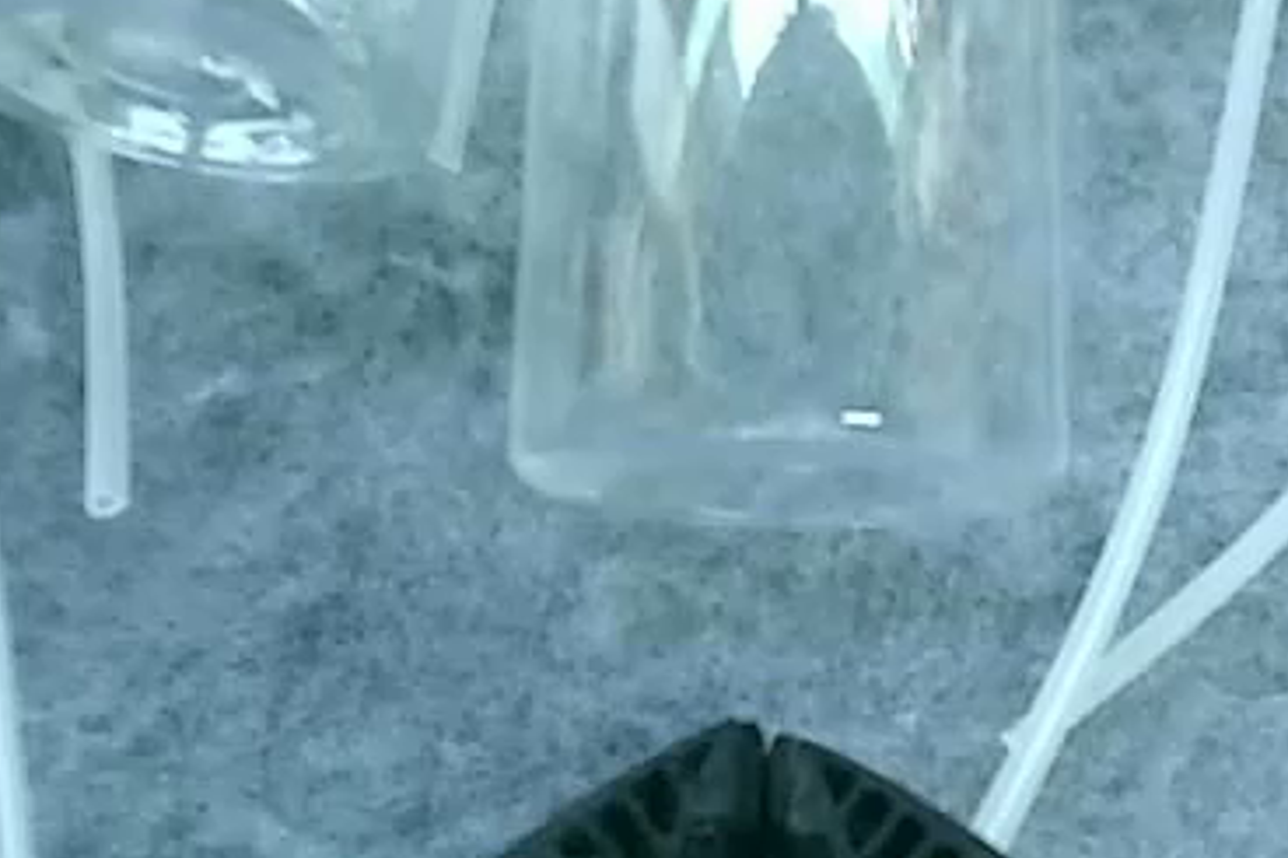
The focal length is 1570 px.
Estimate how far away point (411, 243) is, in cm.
14.3
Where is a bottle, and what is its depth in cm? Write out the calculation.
Location: (796, 264)
Endpoints: (533, 80), (1058, 80)
Apparent size = 1058 - 533 = 525 px
Actual size ≈ 4.8 cm
Depth = focal length · actual size / apparent size = 1570 · 4.8 / 525 = 14.4 cm
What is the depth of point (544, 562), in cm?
13.8
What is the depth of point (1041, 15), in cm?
14.5
